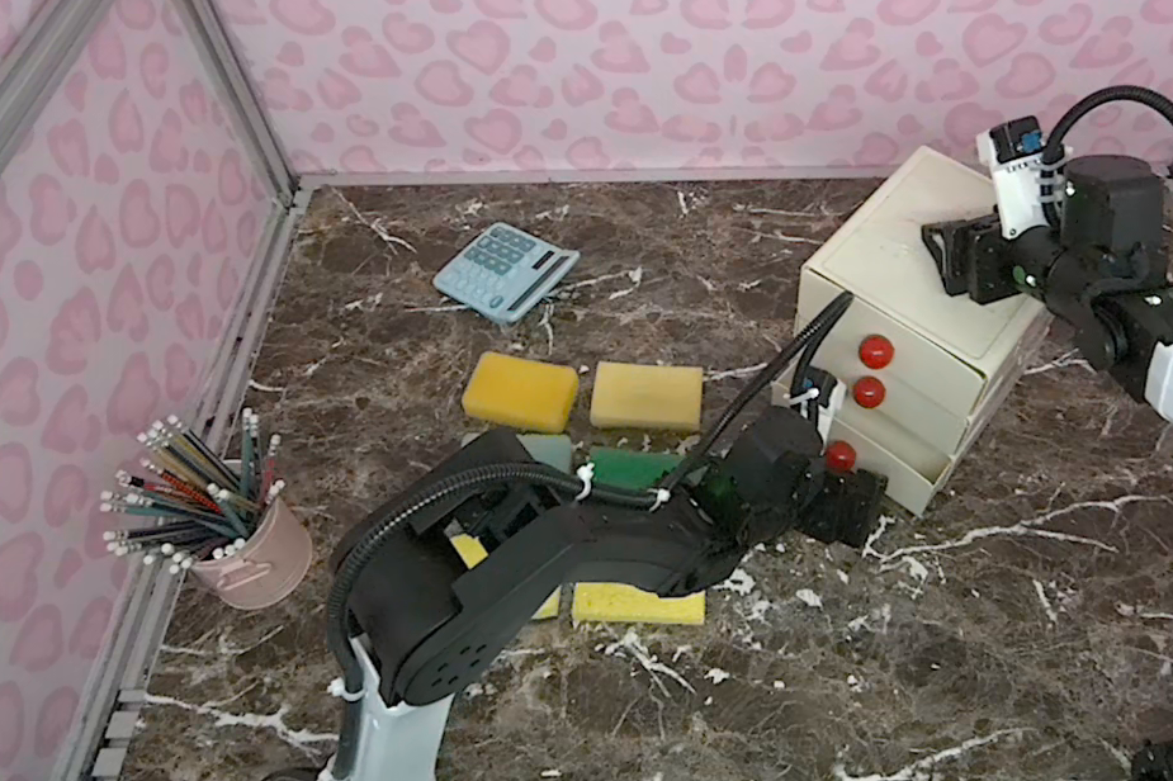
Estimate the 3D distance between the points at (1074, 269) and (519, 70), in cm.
70.1
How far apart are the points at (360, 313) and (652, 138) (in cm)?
42.2
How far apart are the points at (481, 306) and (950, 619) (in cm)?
59.0
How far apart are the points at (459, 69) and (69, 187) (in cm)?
43.4
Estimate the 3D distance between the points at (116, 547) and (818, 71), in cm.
86.4
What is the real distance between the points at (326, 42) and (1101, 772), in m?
1.08
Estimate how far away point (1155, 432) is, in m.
0.99
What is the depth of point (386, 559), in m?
0.51
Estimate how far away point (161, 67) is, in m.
1.02
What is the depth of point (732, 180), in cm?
124.2
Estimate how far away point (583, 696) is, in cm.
83.3
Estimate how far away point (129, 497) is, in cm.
76.8
